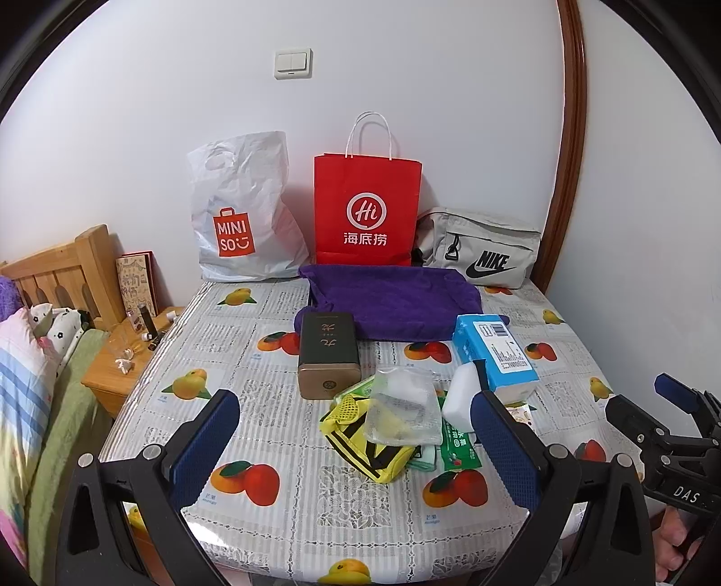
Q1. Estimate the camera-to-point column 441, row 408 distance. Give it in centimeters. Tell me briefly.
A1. 34.8 cm from the camera.

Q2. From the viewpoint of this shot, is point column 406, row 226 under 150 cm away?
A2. Yes

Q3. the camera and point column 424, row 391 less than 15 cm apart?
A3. No

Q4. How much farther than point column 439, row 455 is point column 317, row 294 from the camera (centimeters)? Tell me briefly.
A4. It's 24.0 cm deeper.

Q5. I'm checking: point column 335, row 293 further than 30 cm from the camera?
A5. Yes

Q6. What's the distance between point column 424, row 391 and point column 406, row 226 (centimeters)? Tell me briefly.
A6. Just about 40.2 cm.

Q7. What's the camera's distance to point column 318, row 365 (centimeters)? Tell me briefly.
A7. 33.8 cm or so.

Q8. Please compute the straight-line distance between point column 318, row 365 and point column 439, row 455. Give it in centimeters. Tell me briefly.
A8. My estimate is 19.1 cm.

